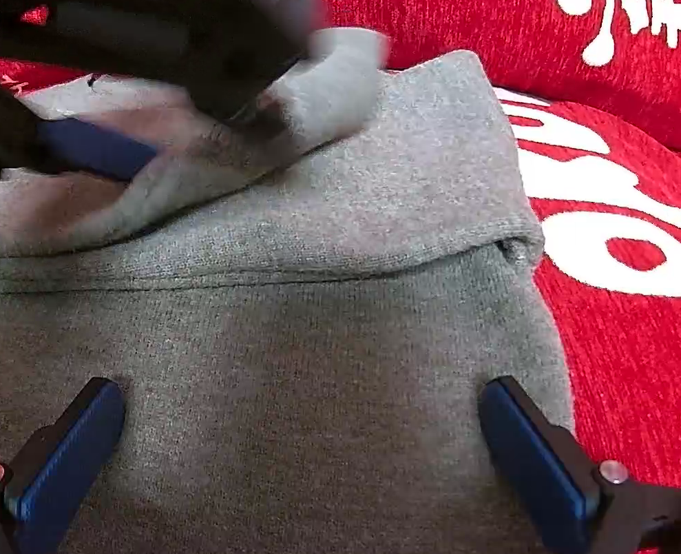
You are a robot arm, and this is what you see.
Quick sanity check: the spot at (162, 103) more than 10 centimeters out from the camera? yes
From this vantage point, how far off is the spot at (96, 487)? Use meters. about 0.086 meters
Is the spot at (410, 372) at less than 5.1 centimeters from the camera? no
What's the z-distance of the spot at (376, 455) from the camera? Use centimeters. about 10.0 centimeters
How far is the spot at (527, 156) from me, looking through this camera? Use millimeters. about 226 millimeters
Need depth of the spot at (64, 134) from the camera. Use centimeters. about 11.5 centimeters
